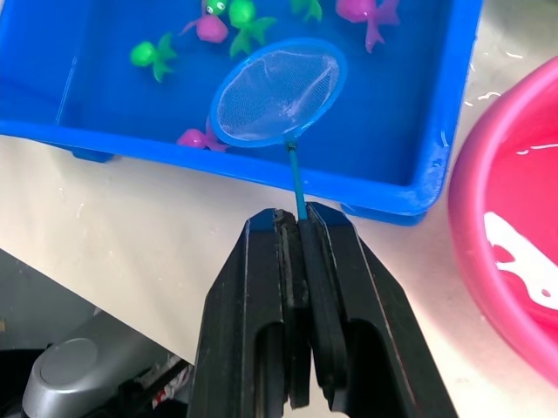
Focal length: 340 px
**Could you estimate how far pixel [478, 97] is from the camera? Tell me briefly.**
The distance from the camera to pixel [478, 97] is 0.183 meters.

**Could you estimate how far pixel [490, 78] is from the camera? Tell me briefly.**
The distance from the camera to pixel [490, 78] is 0.184 meters.

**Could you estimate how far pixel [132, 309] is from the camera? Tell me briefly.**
The distance from the camera to pixel [132, 309] is 0.276 meters.

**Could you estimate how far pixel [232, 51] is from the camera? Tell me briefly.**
The distance from the camera to pixel [232, 51] is 0.233 meters.

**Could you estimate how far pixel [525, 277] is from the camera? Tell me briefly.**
The distance from the camera to pixel [525, 277] is 0.165 meters.

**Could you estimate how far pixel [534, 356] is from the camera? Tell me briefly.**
The distance from the camera to pixel [534, 356] is 0.103 meters.

